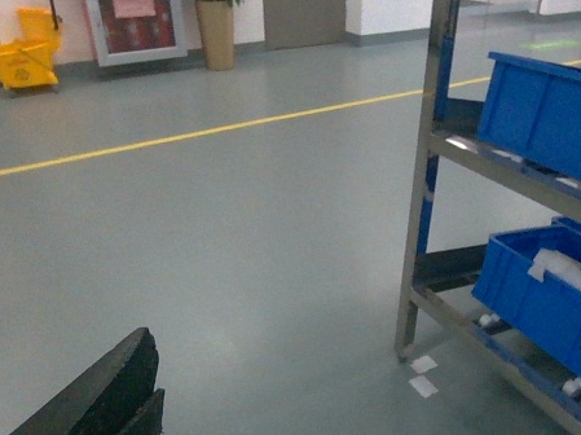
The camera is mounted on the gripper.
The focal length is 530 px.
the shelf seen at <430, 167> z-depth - 45 inches
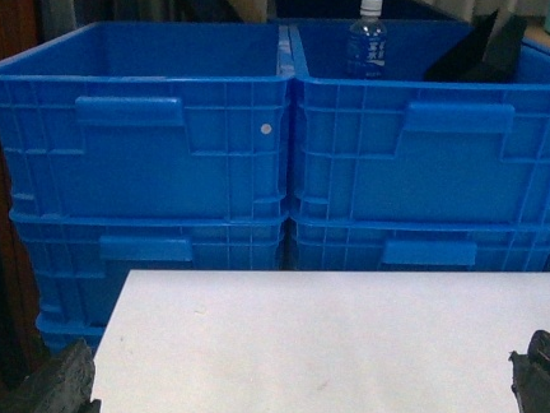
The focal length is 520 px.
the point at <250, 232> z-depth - 22 inches
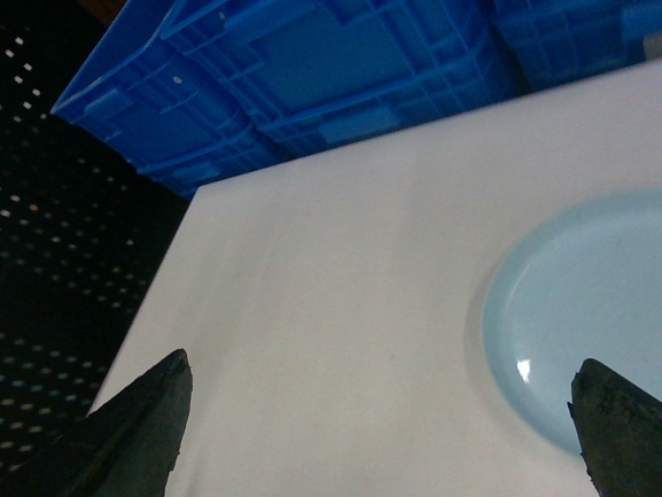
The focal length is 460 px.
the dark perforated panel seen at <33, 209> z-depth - 38 inches
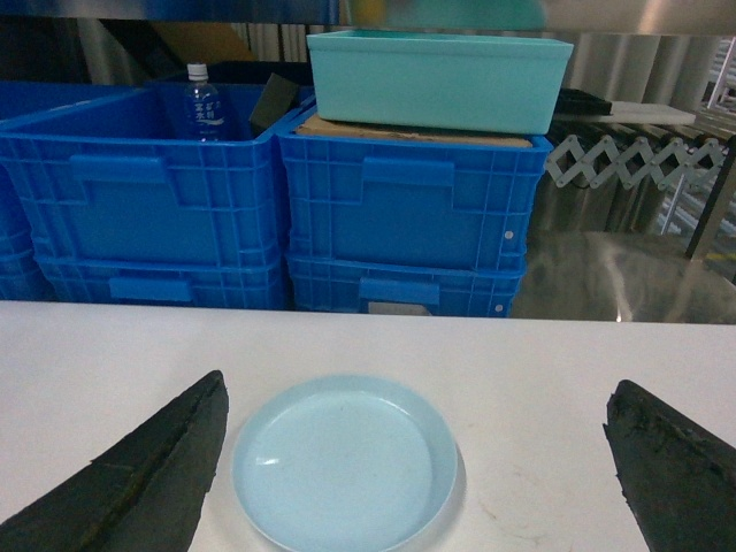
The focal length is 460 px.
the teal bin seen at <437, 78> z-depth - 22 inches
